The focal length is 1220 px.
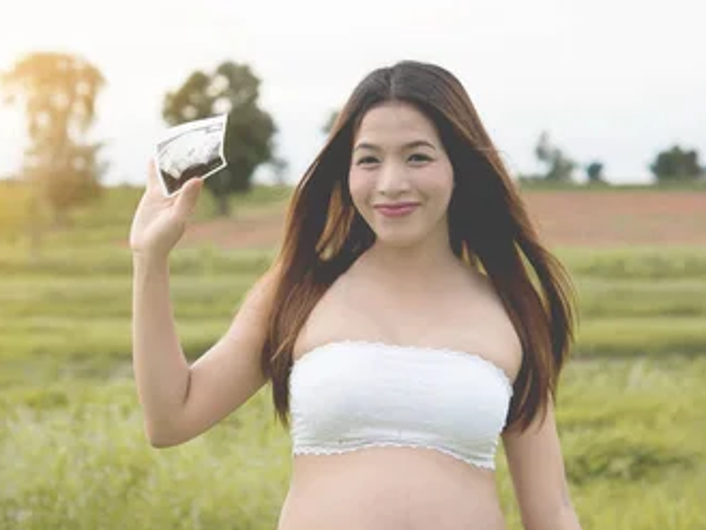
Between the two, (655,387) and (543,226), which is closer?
(543,226)

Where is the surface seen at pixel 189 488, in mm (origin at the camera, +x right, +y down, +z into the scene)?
(-1012, 1382, 7589)

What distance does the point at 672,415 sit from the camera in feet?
37.5

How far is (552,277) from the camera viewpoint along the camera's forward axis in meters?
3.14

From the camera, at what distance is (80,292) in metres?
26.5

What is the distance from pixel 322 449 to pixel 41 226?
33.5 metres

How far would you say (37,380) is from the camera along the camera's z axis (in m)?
14.9

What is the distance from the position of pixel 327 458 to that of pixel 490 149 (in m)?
0.85

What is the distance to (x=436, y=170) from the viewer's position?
112 inches

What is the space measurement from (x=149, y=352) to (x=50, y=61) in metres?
33.1

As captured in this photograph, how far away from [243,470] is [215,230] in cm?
2280

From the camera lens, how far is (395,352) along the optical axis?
106 inches

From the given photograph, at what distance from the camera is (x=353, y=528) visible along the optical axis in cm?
269

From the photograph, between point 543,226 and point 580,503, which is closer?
point 543,226

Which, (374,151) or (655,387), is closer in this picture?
(374,151)

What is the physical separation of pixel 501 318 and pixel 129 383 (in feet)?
36.7

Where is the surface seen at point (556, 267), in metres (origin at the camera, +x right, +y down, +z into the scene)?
(0.53, 0.00, 3.17)

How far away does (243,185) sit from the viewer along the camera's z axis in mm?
39136

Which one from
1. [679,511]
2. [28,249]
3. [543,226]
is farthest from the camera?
[28,249]

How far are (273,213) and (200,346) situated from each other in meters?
14.2

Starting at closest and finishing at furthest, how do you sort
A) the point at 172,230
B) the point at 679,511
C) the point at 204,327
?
the point at 172,230 → the point at 679,511 → the point at 204,327

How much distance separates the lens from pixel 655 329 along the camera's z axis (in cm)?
2001

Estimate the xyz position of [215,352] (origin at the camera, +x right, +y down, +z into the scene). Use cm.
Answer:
(-32, 21, 288)
